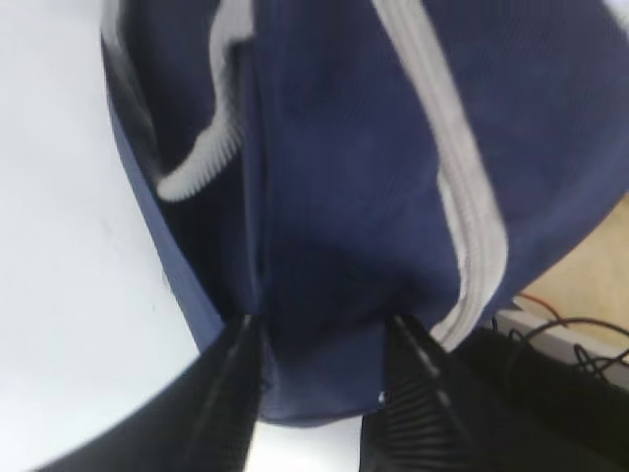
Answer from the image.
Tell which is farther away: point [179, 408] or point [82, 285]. point [82, 285]
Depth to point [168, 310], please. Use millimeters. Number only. 315
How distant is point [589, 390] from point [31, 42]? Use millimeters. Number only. 718
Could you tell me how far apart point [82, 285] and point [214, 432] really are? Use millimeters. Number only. 272
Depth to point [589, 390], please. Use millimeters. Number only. 637
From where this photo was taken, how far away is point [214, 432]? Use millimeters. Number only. 72
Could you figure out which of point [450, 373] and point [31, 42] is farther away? point [31, 42]
